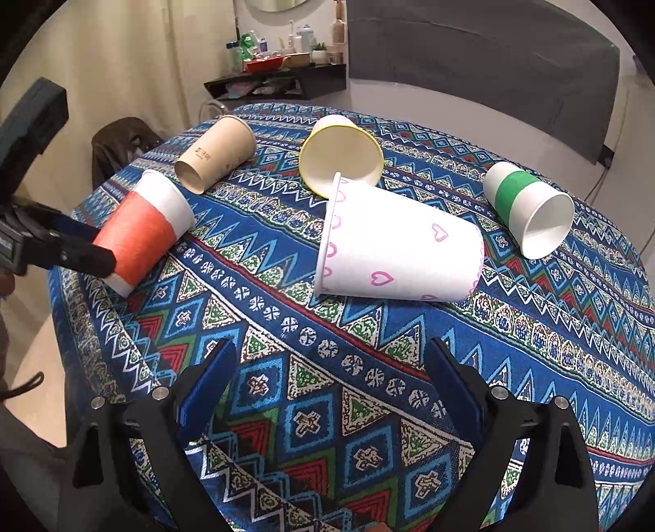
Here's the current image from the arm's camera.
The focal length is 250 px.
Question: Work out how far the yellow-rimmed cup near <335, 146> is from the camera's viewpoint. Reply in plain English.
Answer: Judging by eye, the yellow-rimmed cup near <335, 146> is 19.6 cm from the camera.

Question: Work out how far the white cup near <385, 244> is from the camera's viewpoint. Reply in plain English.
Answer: Judging by eye, the white cup near <385, 244> is 11.7 cm from the camera.

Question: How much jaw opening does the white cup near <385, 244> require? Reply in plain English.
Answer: To grasp the white cup near <385, 244>, the gripper must open about 5.5 cm.

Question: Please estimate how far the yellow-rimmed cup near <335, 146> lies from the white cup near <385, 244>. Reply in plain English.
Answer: The direct distance between the yellow-rimmed cup near <335, 146> and the white cup near <385, 244> works out to 12.5 cm.

